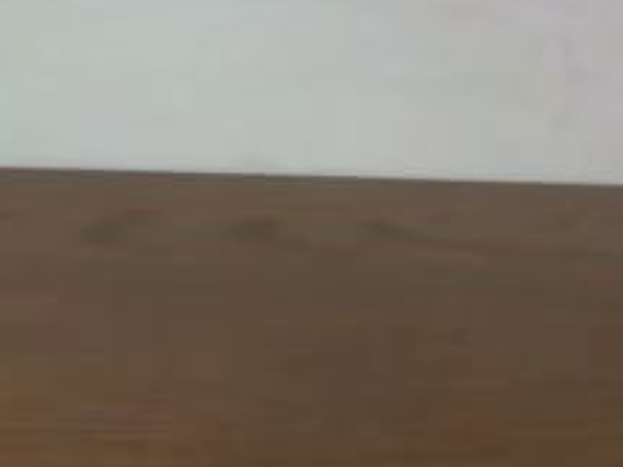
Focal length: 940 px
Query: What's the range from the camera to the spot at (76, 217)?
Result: 536 mm, roughly.
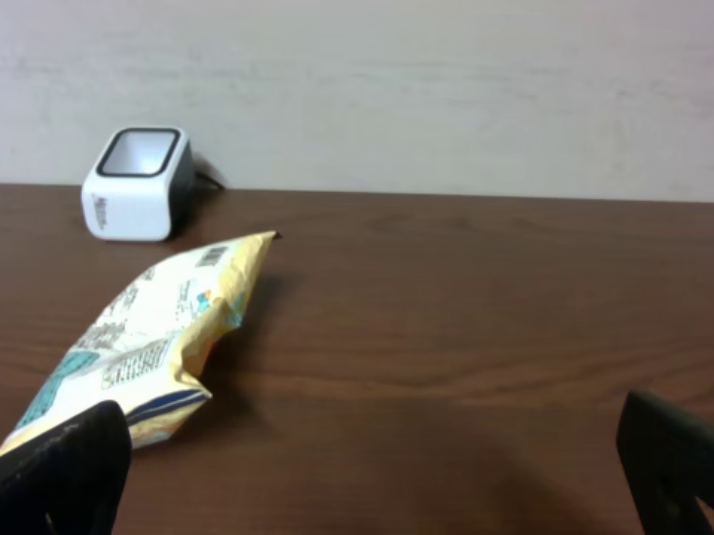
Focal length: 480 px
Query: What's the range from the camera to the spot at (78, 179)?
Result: 619 mm, roughly.
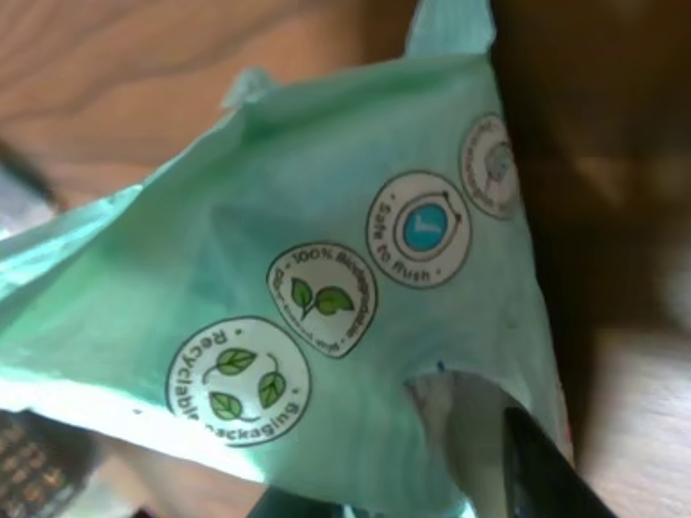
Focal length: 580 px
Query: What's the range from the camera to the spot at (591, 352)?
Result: 96 mm, roughly.
